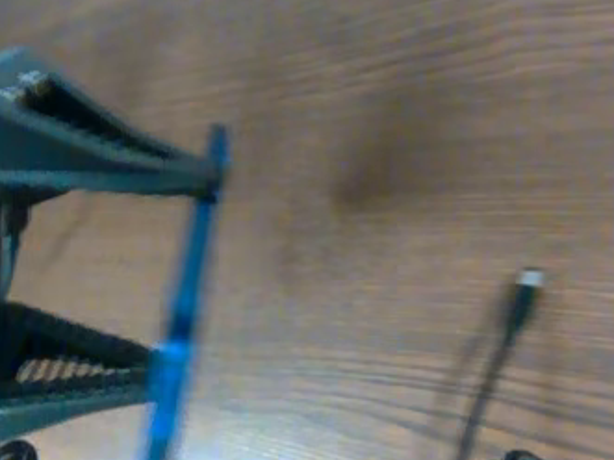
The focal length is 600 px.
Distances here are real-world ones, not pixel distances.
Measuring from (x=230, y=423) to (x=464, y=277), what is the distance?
154 millimetres

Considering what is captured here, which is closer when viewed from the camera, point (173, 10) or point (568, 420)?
point (568, 420)

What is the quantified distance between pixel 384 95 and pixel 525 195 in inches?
3.48

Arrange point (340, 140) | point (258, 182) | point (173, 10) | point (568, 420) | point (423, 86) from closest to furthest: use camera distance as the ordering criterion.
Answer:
point (568, 420), point (423, 86), point (340, 140), point (258, 182), point (173, 10)

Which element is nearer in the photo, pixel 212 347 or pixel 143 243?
pixel 212 347

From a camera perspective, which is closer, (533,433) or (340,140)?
(533,433)

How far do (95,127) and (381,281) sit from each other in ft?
0.52

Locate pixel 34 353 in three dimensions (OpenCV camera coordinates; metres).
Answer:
(-0.102, 0.046, 0.217)

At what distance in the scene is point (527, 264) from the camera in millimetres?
256

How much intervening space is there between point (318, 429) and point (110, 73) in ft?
0.99

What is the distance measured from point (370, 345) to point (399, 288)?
0.03 m

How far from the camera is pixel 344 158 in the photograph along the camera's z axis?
31.6 centimetres

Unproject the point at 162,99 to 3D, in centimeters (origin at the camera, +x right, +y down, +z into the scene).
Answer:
(-9.8, -8.8, 40.5)

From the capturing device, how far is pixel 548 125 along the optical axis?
0.855 ft

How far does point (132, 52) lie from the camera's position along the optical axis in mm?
432

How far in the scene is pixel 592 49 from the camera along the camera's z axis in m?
0.26

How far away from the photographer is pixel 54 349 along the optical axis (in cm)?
21.7

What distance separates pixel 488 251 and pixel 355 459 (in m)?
0.12

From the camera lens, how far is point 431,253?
28.1 centimetres

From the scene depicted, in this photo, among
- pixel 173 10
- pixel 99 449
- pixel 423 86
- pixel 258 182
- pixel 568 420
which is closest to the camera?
pixel 568 420

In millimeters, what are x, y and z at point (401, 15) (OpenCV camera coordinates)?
(47, -107, 310)

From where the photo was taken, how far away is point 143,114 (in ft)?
1.35

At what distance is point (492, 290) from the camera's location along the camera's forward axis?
262 millimetres
